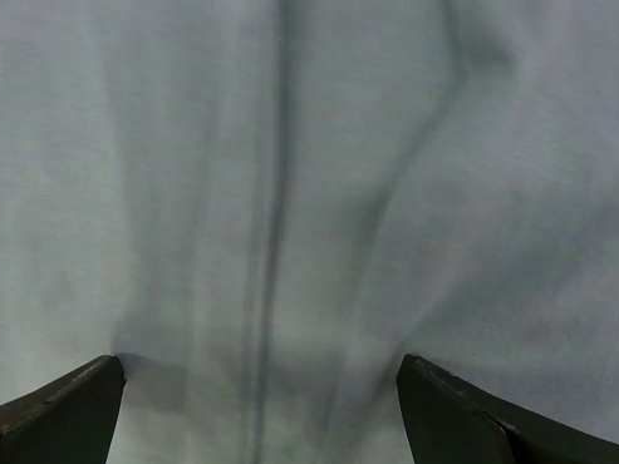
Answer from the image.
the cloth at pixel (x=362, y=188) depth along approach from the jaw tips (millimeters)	27
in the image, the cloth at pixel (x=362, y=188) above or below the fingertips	above
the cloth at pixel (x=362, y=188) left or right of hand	right
